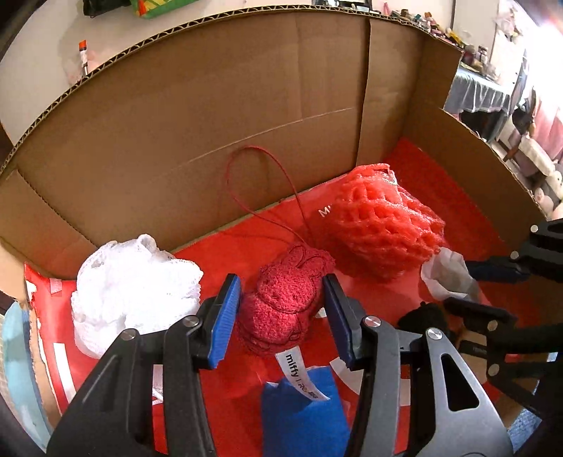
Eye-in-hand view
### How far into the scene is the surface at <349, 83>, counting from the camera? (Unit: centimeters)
11.0 cm.

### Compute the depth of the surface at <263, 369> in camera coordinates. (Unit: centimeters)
10.8 cm.

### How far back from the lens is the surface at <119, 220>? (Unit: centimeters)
10.8 cm.

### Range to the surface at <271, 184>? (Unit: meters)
0.152 m.

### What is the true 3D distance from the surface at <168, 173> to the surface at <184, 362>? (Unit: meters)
0.093 m.

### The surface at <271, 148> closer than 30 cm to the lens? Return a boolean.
True

